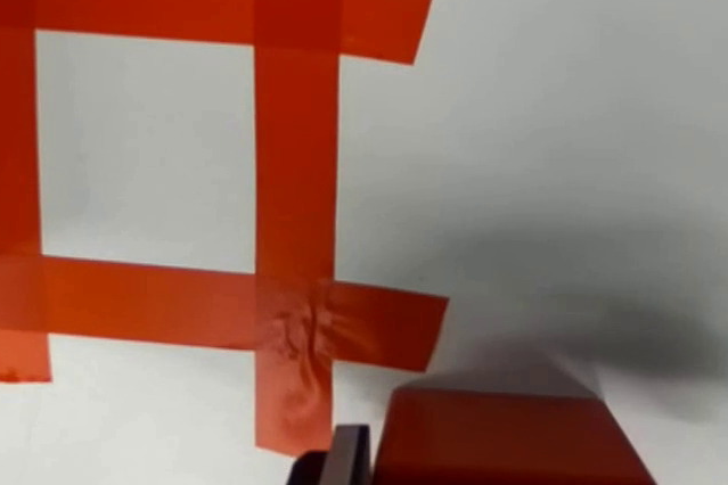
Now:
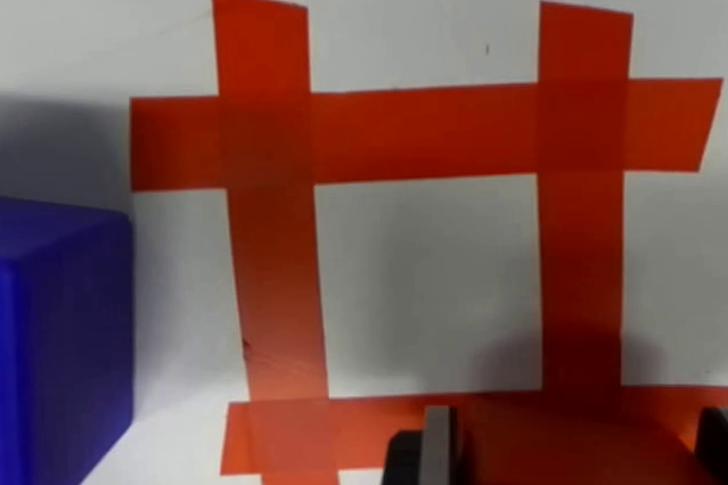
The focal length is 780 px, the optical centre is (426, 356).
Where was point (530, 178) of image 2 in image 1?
[247, 49]
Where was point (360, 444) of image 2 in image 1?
[76, 308]
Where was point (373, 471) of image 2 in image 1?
[83, 339]
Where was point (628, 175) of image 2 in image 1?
[343, 59]
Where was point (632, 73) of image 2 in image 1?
out of view
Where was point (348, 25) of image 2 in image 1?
out of view
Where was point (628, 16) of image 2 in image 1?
out of view
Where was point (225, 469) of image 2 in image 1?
out of view
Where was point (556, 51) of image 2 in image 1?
out of view
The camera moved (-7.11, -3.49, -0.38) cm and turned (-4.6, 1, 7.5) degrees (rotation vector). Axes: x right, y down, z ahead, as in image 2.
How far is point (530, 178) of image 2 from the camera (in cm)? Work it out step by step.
In image 1: (247, 49)
Lens distortion: small
Corrected for the turn = (247, 49) rotated by (4.6, -1, -7.5) degrees = (182, 1)
Shift in x = 182 - 530 = -348 px
Pixels from centre = 182 - 426 = -244 px
Depth = (focal length * move right - pixels from centre * move ahead) / shift = (780 * (-7.11) - (-244) * (-0.38)) / (-348) = (-5545.8 - 92.72) / (-348) = -5638.52 / (-348) = 16.2 cm
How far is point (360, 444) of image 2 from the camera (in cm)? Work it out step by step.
In image 1: (76, 308)
Lens distortion: small
Corrected for the turn = (76, 308) rotated by (4.6, -1, -7.5) degrees = (50, 292)
Shift in x = 50 - 360 = -310 px
Pixels from centre = 50 - 426 = -376 px
Depth = (focal length * move right - pixels from centre * move ahead) / shift = (780 * (-7.11) - (-376) * (-0.38)) / (-310) = (-5545.8 - 142.88) / (-310) = -5688.68 / (-310) = 18.4 cm
